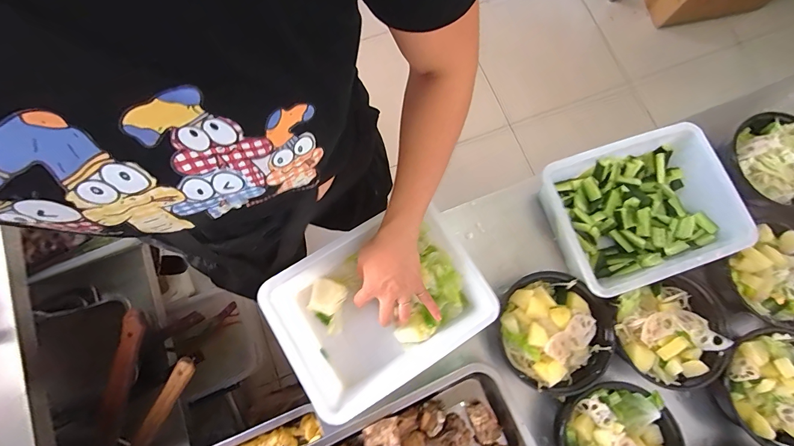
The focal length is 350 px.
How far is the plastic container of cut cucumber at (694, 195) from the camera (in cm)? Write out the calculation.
Edge pixels: (556, 242), (731, 179)
Actual span ≈ 29.4 cm
Span in the image = √((731 - 556)² + (242 - 179)²) = 186 px
Depth = focal length × actual span / span in the image = 350 × 29.4 / 186 = 55.3 cm
